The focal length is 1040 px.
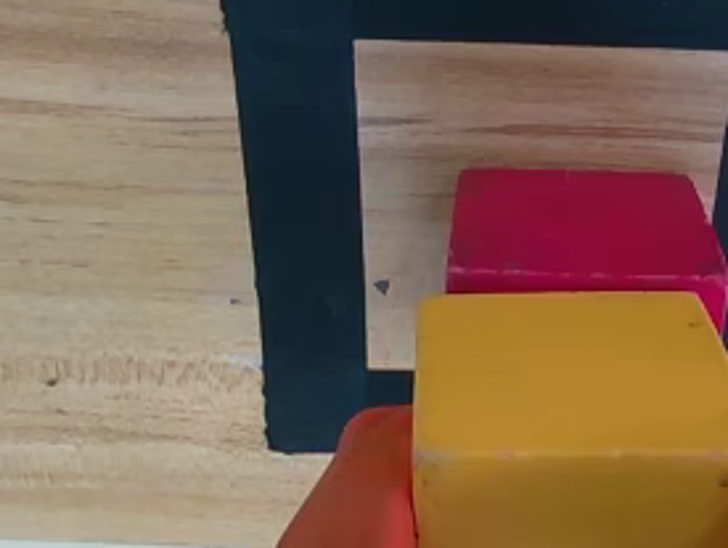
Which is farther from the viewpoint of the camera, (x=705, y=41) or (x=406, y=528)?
(x=705, y=41)

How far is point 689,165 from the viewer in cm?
17.5

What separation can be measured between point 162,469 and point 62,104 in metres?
0.08

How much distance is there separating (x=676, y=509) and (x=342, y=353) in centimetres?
9.6

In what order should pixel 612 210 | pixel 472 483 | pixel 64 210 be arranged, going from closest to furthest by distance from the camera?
pixel 472 483, pixel 612 210, pixel 64 210

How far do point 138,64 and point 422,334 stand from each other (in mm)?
76

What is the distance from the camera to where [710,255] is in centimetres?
14.5

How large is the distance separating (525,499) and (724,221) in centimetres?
8.5

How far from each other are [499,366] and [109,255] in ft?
0.31

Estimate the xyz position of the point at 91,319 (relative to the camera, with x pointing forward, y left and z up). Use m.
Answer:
(0.205, 0.050, -0.009)

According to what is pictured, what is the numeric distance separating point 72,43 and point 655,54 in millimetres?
94

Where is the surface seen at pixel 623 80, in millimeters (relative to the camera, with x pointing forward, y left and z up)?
(170, -43, 32)

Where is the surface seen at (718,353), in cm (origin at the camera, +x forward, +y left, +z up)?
(12.4, -4.4, -1.0)

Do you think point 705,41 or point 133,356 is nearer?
point 705,41

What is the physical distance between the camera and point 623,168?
177mm

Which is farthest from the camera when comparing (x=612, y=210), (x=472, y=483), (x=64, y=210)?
(x=64, y=210)

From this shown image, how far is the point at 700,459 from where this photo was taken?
0.361 feet

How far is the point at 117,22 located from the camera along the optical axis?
17.8 cm

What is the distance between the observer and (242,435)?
0.21 m

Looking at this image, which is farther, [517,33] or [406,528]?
[517,33]

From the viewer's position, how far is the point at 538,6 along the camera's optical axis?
0.548 ft

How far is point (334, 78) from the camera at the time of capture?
0.18 m

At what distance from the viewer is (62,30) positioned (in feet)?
0.59
